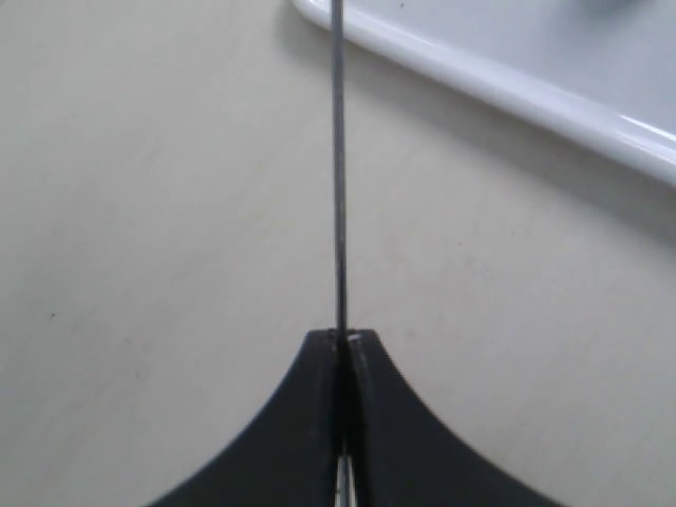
Q: Say which is more distant from the camera: the spot at (390, 201) or the spot at (162, 27).
A: the spot at (162, 27)
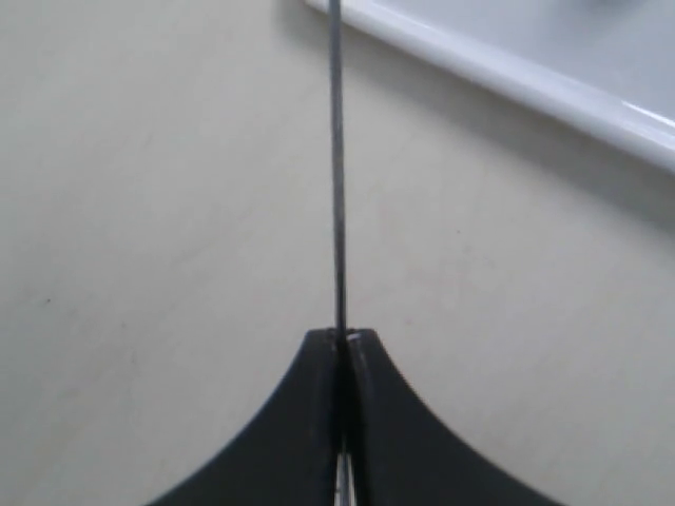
Q: Say which is more distant from the camera: the spot at (187, 307) or the spot at (459, 324).
A: the spot at (187, 307)
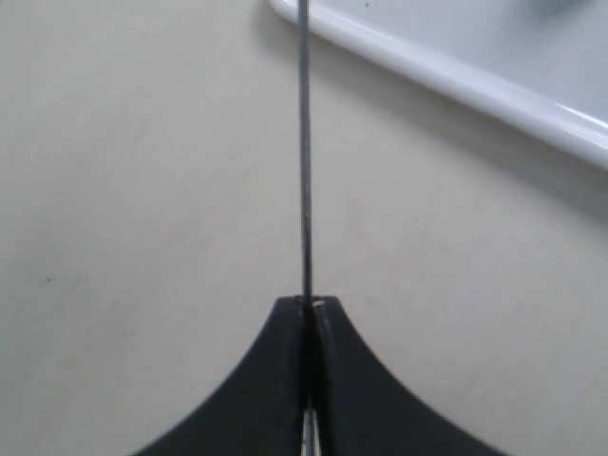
Q: Say which is more distant from the camera: the spot at (13, 180) or the metal skewer near (304, 143).
A: the spot at (13, 180)
